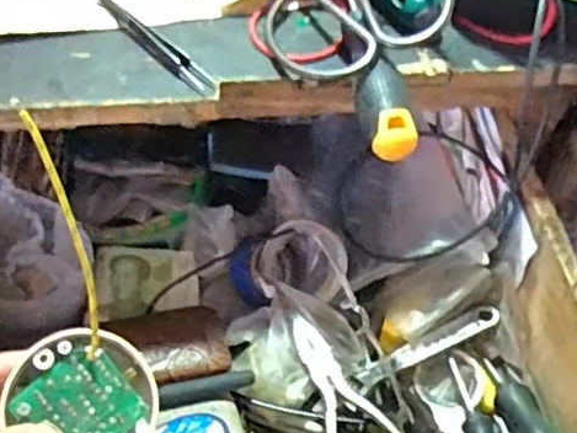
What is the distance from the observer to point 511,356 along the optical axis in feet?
1.610

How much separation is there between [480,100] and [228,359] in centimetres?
24.4

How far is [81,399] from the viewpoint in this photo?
0.971ft

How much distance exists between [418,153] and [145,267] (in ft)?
0.692

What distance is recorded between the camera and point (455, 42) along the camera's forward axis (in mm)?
426

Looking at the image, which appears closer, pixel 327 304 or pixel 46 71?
pixel 46 71

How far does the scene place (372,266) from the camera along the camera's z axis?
48.8cm

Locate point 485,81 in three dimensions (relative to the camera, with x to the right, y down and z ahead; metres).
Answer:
(0.115, -0.080, 0.419)

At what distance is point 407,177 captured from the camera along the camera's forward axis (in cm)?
50.8

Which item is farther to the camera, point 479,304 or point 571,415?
point 479,304

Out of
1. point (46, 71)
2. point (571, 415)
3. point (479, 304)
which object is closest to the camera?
point (46, 71)

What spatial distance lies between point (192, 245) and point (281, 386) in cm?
12.1

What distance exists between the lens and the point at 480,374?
49.4cm

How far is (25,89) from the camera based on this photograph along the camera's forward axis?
1.203 feet

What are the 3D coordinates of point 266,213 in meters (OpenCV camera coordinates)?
(-0.018, -0.003, 0.543)

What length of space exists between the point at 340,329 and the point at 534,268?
130 mm

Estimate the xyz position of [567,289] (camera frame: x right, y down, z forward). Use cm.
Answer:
(16.5, 4.2, 44.0)

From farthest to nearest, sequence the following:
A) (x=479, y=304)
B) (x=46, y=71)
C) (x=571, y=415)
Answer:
(x=479, y=304)
(x=571, y=415)
(x=46, y=71)

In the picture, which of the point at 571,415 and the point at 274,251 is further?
the point at 274,251

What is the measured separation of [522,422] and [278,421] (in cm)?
14.8

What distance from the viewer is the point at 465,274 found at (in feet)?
1.594

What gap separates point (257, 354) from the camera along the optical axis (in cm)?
46.5

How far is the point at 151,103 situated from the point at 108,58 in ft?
0.139
